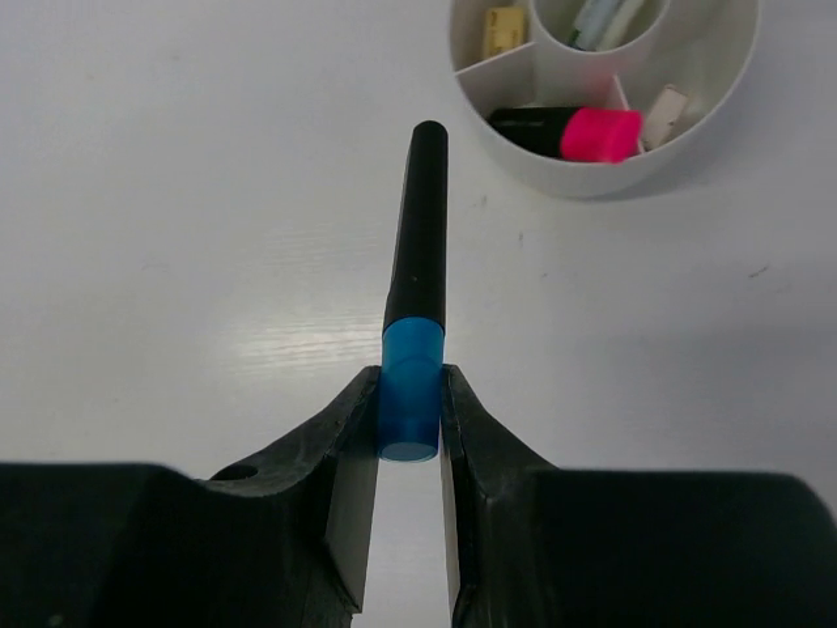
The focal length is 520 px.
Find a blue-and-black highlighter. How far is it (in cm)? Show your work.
Pixel: (419, 262)
Edge pixels: (390, 290), (445, 293)
Size in pixels = sqrt((445 - 390)^2 + (293 - 290)^2) = 55 px
Real size: about 1.5 cm
Depth = focal length * real size / size in pixels = 520 * 1.5 / 55 = 14.2 cm
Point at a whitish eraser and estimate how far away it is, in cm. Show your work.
Pixel: (666, 114)
Edge pixels: (644, 151), (676, 91)
Size in pixels = sqrt((676 - 644)^2 + (151 - 91)^2) = 68 px
Real size: about 3.5 cm
Depth = focal length * real size / size in pixels = 520 * 3.5 / 68 = 26.8 cm
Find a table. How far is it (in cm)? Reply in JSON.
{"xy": [196, 236], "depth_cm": 39.8}
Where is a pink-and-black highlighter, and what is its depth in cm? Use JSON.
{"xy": [577, 134], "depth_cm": 25.5}
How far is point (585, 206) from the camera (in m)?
0.340
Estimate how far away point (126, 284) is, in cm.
41.0
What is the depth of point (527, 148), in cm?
28.9
